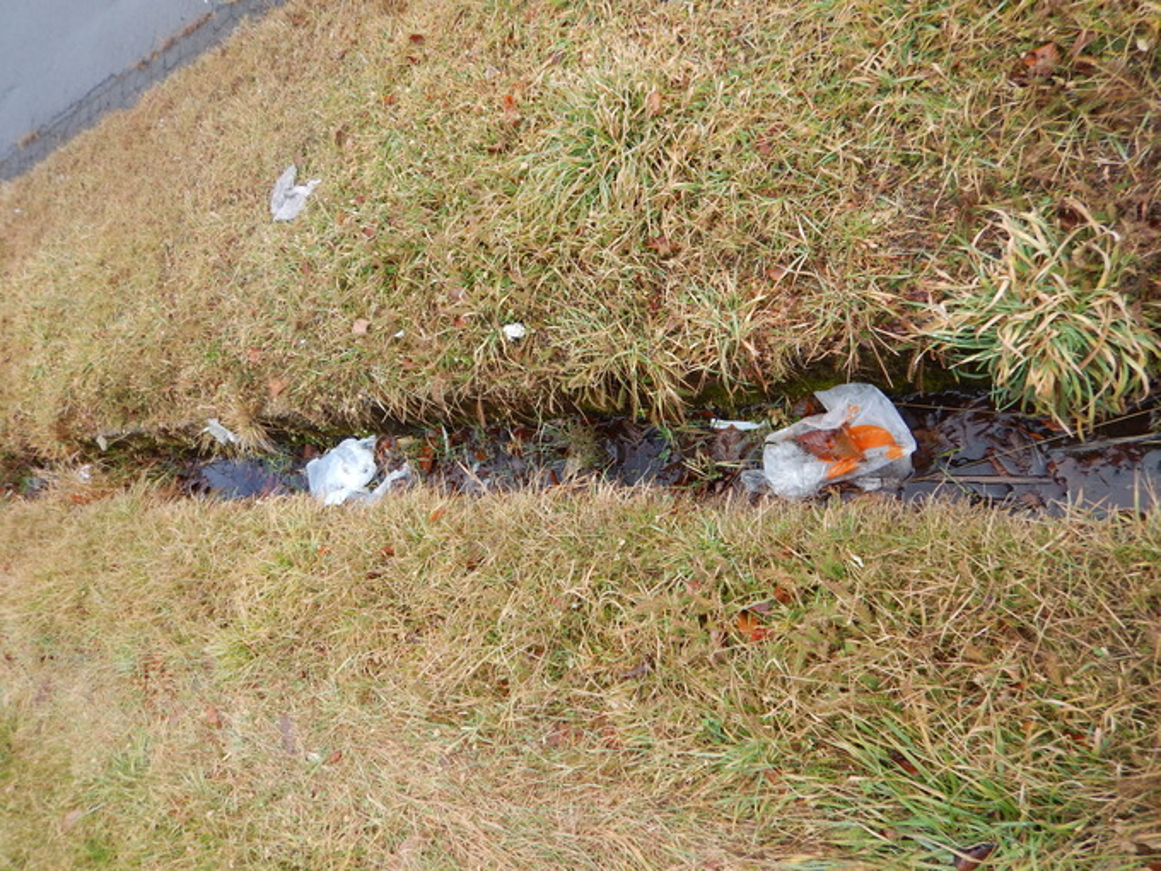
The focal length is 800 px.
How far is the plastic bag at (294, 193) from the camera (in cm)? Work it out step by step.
Opposite edges: (297, 170), (270, 215)
True size ≈ 16.9 cm
Size in the image = sqrt((297 - 270)^2 + (215 - 170)^2) = 52 px
Depth = focal length * true size / size in the image = 800 * 16.9 / 52 = 260.0 cm
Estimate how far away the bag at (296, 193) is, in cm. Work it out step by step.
Opposite edges: (297, 170), (270, 215)
True size ≈ 16.9 cm
Size in the image = sqrt((297 - 270)^2 + (215 - 170)^2) = 52 px
Depth = focal length * true size / size in the image = 800 * 16.9 / 52 = 260.0 cm
